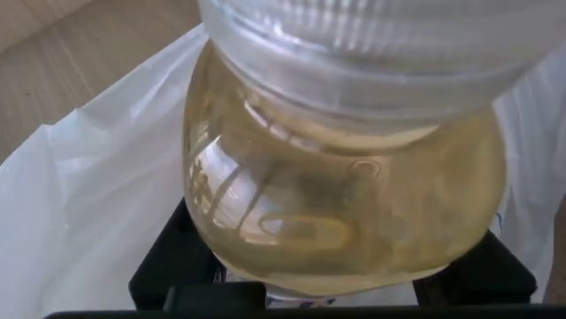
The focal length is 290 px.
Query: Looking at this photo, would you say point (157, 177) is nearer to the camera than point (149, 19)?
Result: Yes
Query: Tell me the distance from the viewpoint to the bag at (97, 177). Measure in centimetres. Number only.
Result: 18.9
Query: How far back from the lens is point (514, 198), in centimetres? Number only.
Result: 16.1
